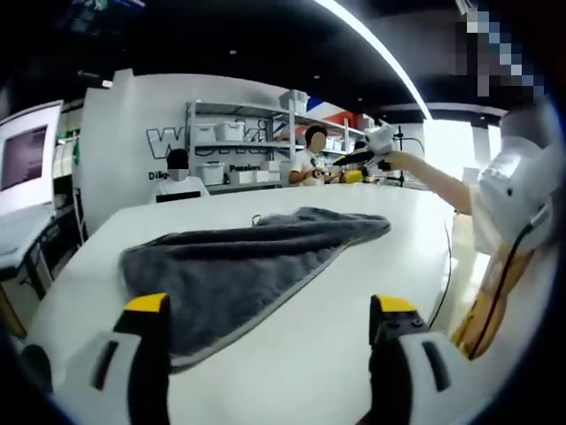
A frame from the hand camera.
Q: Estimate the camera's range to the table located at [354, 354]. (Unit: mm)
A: 137 millimetres
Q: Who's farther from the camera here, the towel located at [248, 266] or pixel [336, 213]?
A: Pixel [336, 213]
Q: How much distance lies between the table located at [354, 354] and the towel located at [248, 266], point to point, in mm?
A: 218 millimetres
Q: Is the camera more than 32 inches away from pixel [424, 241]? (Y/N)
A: N
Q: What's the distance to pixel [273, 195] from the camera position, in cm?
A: 118.8 centimetres
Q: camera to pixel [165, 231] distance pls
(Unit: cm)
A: 49.7 centimetres
